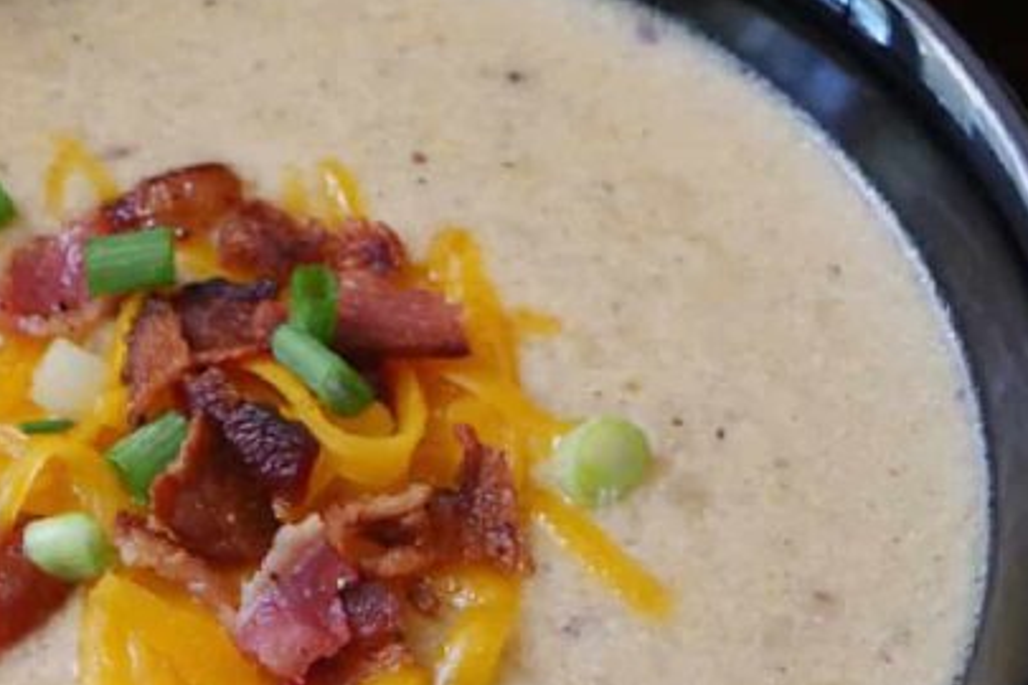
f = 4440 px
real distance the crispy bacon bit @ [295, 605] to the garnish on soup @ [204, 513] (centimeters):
1.1
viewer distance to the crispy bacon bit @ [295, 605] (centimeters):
33.3
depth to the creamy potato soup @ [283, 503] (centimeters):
34.0
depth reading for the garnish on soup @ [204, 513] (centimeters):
33.9
